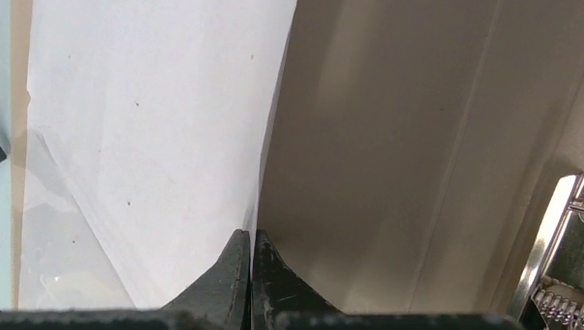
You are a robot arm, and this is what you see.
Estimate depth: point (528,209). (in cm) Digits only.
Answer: 10.8
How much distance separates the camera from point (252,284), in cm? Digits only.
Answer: 9.4
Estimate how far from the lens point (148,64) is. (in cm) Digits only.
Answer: 16.6
